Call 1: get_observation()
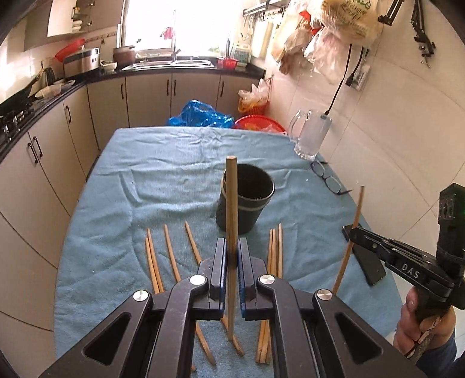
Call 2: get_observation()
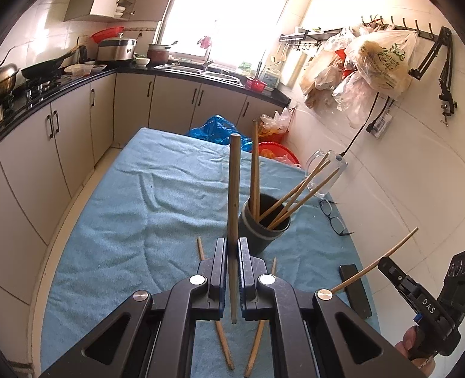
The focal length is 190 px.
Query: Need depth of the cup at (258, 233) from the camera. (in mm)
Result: 278 millimetres
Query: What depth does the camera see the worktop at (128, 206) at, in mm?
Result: 323 millimetres
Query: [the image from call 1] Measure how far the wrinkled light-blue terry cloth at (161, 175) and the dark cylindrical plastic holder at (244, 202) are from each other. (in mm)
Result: 225 millimetres
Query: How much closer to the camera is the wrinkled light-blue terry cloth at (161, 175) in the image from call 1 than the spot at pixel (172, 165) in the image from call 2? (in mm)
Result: 66 millimetres
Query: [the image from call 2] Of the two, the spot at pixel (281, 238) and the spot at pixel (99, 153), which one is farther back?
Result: the spot at pixel (99, 153)
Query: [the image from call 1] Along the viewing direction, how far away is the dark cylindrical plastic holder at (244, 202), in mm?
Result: 261 millimetres
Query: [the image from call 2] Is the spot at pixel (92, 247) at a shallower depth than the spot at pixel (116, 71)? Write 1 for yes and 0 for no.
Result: 1
